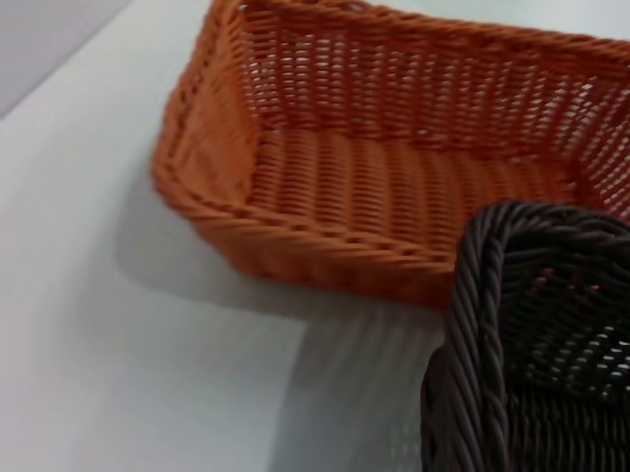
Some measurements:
The z-distance from the camera to the point at <127, 284> is 34.2cm.
The z-distance from the camera to the point at <401, 104> is 41.8cm.
The camera sees the orange basket at <394, 187> at a depth of 40.4cm.
The picture puts the point at <506, 177> at a depth of 42.3cm.
From the camera's viewpoint, the closer of the point at <116, 398> and the point at <618, 155> is the point at <116, 398>.
The point at <294, 47> has a depth from the camera of 39.8cm.
From the lens, the point at <402, 61> is about 39.8cm away.
From the orange basket at <394, 187> to the point at <506, 177> it is 8.4cm.
